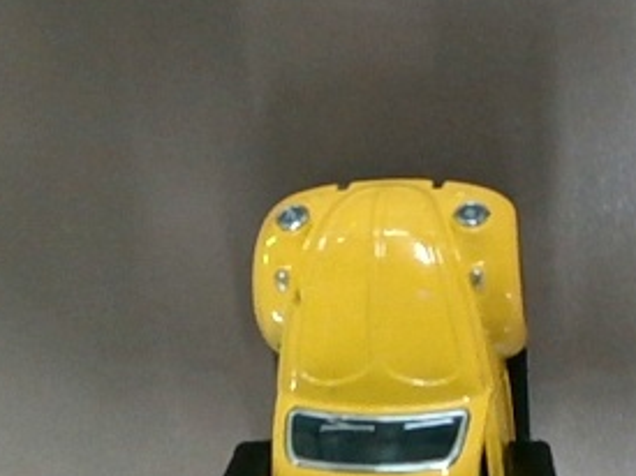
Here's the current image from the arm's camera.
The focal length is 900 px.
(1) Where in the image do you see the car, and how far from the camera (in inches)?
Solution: (385, 435), 5.3 inches
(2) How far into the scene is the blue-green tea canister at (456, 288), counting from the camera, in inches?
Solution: no blue-green tea canister visible
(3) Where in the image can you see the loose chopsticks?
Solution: not in frame
